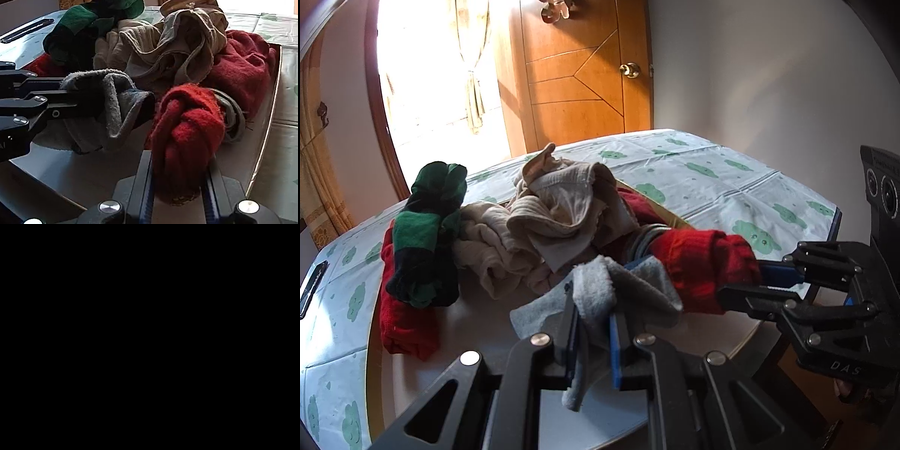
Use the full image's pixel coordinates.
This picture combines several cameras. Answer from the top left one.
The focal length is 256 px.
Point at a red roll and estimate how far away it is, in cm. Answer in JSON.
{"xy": [189, 130], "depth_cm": 10.2}
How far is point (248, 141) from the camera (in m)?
0.167
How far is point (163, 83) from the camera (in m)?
0.208
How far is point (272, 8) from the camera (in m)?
2.711
